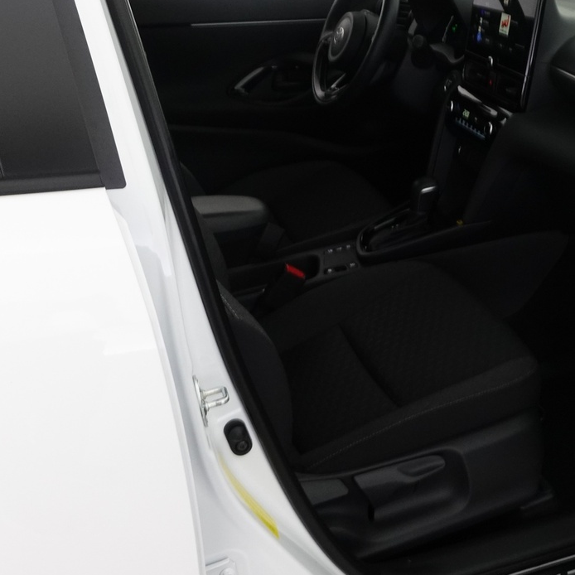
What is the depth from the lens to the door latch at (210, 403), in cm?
93.7
